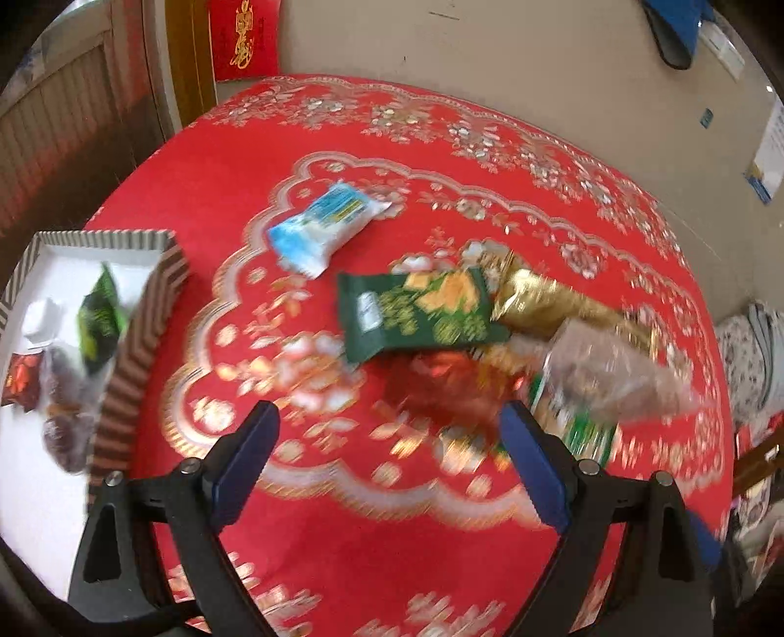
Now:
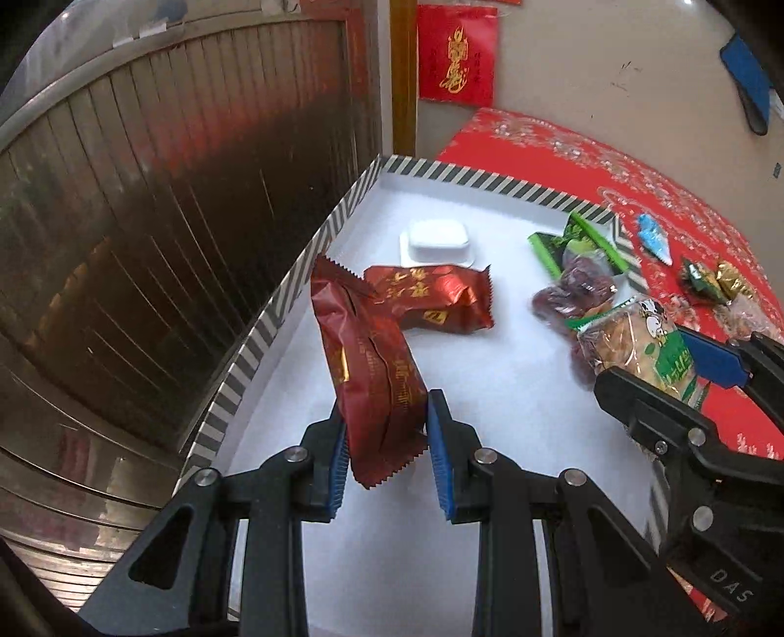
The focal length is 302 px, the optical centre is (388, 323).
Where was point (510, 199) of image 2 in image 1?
[94, 250]
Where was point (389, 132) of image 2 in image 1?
[179, 128]
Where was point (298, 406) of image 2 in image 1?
out of view
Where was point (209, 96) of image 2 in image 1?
out of view
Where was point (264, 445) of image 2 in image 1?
out of view
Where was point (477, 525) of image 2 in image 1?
out of view
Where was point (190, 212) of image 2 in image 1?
out of view
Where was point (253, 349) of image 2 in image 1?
out of view
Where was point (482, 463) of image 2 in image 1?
on the gripper
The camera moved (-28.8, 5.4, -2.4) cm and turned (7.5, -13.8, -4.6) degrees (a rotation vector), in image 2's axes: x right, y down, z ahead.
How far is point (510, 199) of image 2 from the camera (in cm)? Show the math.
In image 1: (94, 250)
Lens distortion: too large to triangulate
Depth ≈ 22.6 cm
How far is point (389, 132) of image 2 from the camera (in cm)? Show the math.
In image 1: (179, 128)
Lens distortion: too large to triangulate
Depth ≈ 57.4 cm
